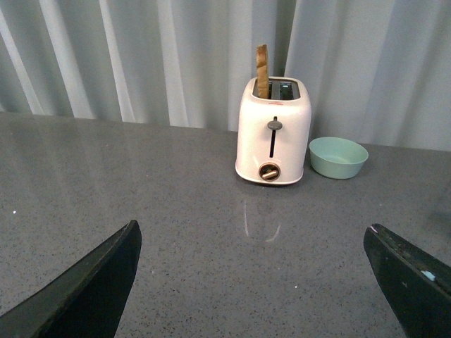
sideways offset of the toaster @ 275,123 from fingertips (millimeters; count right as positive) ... 71
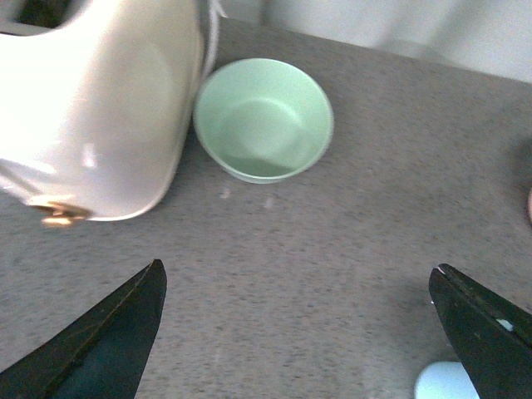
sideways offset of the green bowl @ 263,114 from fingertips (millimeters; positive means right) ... -11
